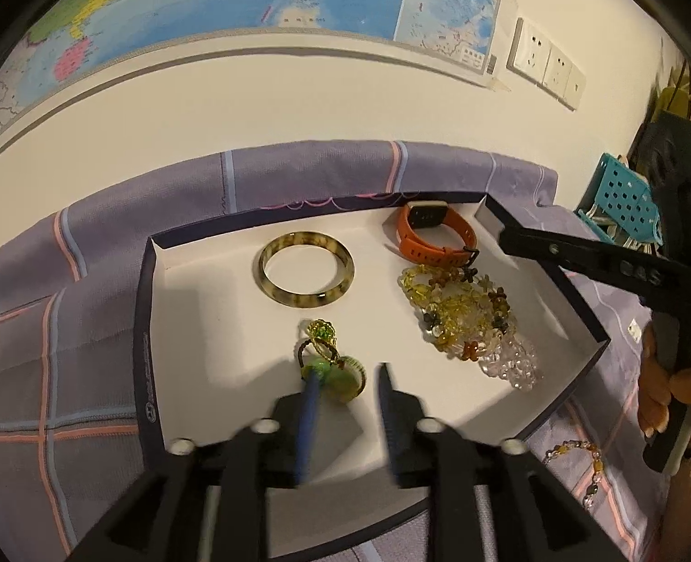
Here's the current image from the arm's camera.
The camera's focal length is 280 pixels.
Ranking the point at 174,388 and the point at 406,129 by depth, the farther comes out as the point at 406,129.
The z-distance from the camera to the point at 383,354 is 150 mm.
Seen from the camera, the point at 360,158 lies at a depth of 255 mm.
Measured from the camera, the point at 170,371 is 123 mm away.
